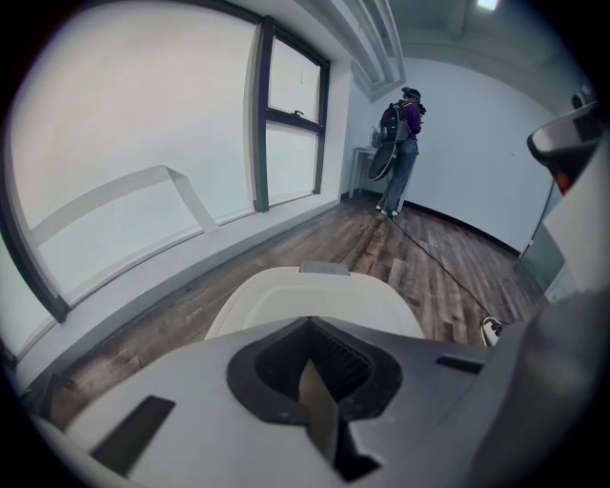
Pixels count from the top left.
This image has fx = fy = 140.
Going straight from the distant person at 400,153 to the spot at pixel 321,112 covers 100cm.
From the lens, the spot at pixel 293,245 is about 96cm away.
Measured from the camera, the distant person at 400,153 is 121cm away.
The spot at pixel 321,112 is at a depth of 130cm.
